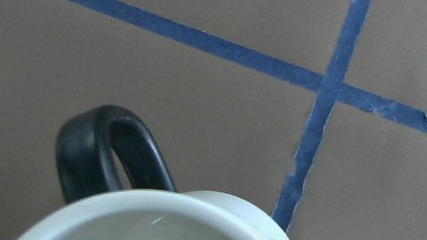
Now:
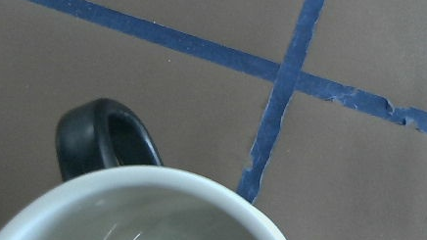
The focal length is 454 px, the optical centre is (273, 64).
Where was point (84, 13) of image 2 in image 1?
[136, 20]
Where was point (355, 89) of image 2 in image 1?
[394, 102]
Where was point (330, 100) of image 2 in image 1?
[370, 111]
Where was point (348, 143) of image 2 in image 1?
[386, 153]
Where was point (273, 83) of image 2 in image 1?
[316, 93]
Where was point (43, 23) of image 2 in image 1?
[97, 28]
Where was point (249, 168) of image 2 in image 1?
[292, 174]
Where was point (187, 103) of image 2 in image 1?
[234, 109]
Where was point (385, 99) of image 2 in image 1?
[423, 112]
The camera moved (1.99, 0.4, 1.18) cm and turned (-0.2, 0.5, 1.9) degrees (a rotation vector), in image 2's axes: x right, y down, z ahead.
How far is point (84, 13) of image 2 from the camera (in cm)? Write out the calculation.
Same point in image 1: (136, 20)
Lens distortion: small
With the camera's turn undone = (136, 20) rotated by (0.2, -0.5, -1.9) degrees = (130, 23)
Shift in x = 130 - 84 = 46 px
Pixels from centre = 130 - 273 = -143 px
Depth = (focal length * move right - pixels from centre * move ahead) / shift = (454 * 1.99 - (-143) * 1.18) / 46 = (903.46 - (-168.74)) / 46 = 1072.2 / 46 = 23.3 cm
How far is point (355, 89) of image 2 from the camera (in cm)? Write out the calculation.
Same point in image 1: (394, 102)
Lens distortion: small
With the camera's turn undone = (394, 102) rotated by (0.2, -0.5, -1.9) degrees = (391, 96)
Shift in x = 391 - 355 = 36 px
Pixels from centre = 391 - 273 = 118 px
Depth = (focal length * move right - pixels from centre * move ahead) / shift = (454 * 1.99 - 118 * 1.18) / 36 = (903.46 - 139.24) / 36 = 764.22 / 36 = 21.2 cm
